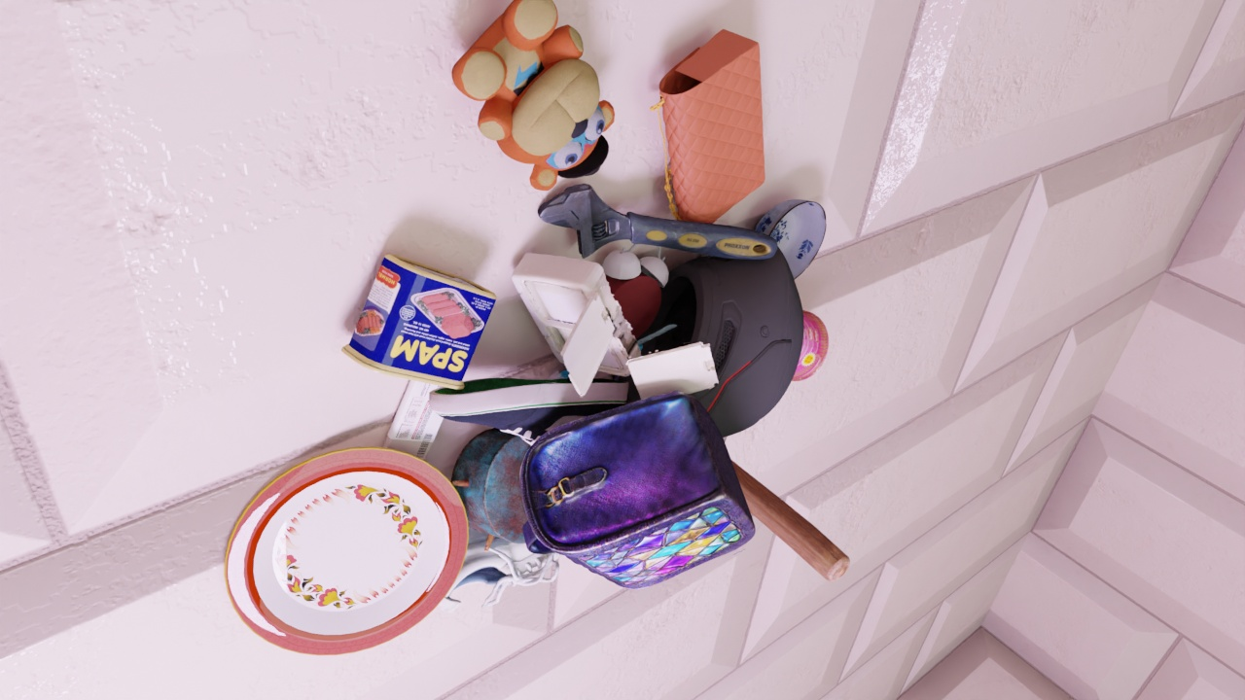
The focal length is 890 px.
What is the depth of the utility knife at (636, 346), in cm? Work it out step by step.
Edge pixels: (563, 377), (677, 326)
True size parallel to the image plane ≈ 13.5 cm
Size in pixels = √((677 - 563)² + (377 - 326)²) = 125 px
Distance = focal length · true size / size in pixels = 890 · 13.5 / 125 = 96.1 cm
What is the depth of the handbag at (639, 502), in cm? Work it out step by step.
Edge pixels: (525, 533), (733, 463)
True size parallel to the image plane ≈ 22.1 cm
Size in pixels = √((733 - 525)² + (533 - 463)²) = 219 px
Distance = focal length · true size / size in pixels = 890 · 22.1 / 219 = 89.8 cm
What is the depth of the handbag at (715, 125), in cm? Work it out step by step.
Edge pixels: (706, 42), (714, 222)
True size parallel to the image plane ≈ 18.1 cm
Size in pixels = √((714 - 706)² + (222 - 42)²) = 180 px
Distance = focal length · true size / size in pixels = 890 · 18.1 / 180 = 89.5 cm
